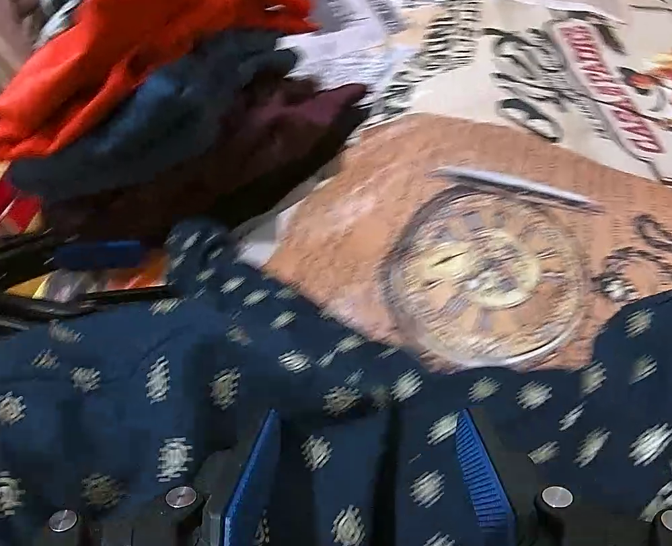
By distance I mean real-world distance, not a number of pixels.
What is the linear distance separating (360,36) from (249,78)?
311 millimetres

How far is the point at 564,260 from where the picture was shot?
0.777ft

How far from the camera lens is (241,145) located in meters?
0.30

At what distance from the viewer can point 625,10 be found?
0.39m

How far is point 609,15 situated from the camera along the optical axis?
0.40m

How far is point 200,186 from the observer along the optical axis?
0.31 m

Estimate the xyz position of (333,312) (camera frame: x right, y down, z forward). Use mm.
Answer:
(-2, 24, 250)

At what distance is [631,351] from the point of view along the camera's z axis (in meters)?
0.11

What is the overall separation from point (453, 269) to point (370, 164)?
126 millimetres

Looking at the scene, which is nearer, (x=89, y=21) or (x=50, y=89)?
(x=89, y=21)

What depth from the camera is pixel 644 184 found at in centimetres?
26.2

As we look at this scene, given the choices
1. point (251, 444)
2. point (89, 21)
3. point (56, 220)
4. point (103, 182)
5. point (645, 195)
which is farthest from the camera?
point (56, 220)

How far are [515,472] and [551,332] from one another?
0.499 feet

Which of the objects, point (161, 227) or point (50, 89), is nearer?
point (50, 89)

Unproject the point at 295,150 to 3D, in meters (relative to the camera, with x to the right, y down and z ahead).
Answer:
(-0.033, -0.098, 0.321)

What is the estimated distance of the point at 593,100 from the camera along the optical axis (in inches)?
13.53

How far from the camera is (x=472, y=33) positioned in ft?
1.50

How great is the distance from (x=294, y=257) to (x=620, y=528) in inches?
10.34

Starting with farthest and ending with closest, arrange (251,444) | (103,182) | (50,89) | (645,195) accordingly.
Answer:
(103,182)
(645,195)
(50,89)
(251,444)

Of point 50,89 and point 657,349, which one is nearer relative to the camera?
point 657,349

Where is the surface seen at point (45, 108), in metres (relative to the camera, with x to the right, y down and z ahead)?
(-0.214, -0.126, 0.232)

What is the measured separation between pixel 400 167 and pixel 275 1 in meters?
0.20

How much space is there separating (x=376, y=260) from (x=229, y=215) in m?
0.14
